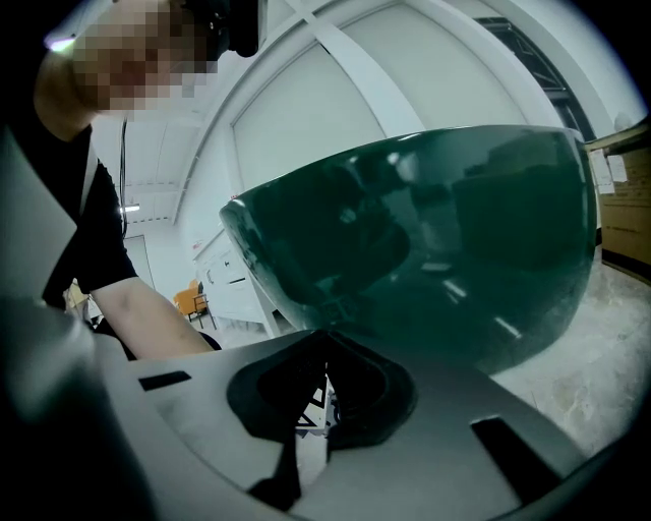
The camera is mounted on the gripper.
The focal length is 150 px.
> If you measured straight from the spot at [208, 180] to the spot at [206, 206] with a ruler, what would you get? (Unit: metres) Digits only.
0.39
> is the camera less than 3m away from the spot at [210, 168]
Yes.
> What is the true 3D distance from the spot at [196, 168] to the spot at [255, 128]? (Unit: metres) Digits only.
1.67
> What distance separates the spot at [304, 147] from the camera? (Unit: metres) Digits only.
1.13
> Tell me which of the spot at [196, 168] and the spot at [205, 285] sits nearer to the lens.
spot at [205, 285]
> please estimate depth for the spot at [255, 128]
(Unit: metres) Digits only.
1.37
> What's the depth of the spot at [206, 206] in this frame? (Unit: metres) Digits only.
1.93
